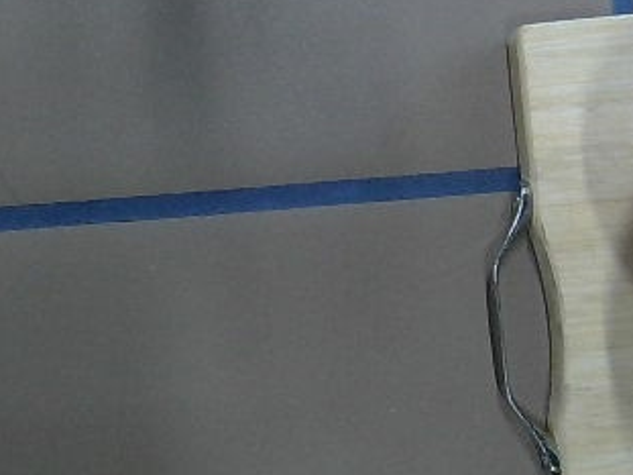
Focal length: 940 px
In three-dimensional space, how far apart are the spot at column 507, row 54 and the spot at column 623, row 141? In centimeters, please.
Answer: The distance is about 5.9cm.
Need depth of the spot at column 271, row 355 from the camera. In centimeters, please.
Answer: 38.2cm or so.
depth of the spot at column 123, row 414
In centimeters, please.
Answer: Looks like 37.7cm.
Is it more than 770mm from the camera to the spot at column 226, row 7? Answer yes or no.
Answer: No
